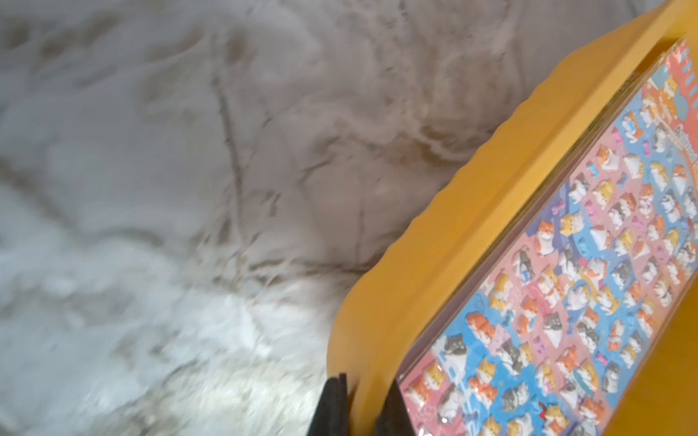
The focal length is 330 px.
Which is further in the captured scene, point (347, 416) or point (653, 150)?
point (653, 150)

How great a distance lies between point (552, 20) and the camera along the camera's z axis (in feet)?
0.62

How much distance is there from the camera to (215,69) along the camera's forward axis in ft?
0.47

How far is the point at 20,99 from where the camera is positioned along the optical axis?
12.9cm

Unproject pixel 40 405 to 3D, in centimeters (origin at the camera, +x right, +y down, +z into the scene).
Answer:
(-12.6, 7.1, 14.2)

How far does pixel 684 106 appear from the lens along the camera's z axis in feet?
0.49

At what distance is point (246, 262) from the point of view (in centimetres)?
15.7

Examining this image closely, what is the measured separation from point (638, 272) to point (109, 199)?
0.24 m

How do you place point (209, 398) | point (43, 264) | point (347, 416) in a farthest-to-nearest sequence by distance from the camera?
point (209, 398) → point (43, 264) → point (347, 416)

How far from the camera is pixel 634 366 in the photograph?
160mm

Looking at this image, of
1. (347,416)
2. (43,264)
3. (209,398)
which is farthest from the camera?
(209,398)

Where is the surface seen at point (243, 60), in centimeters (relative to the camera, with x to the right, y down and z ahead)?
(-4.7, -6.6, 14.7)

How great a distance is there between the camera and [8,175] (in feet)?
0.43

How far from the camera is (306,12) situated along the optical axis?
5.96 inches

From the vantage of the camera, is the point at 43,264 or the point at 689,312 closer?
the point at 43,264

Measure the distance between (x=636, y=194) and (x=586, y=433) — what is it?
10.8 cm

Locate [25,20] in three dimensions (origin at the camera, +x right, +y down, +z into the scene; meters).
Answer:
(-0.120, -0.069, 0.126)

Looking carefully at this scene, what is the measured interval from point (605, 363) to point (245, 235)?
18.0 centimetres

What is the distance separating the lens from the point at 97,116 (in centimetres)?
13.6

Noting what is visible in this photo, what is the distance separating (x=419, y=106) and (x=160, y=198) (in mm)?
130

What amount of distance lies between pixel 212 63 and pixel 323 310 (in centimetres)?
11.9

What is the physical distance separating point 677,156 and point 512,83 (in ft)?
0.28
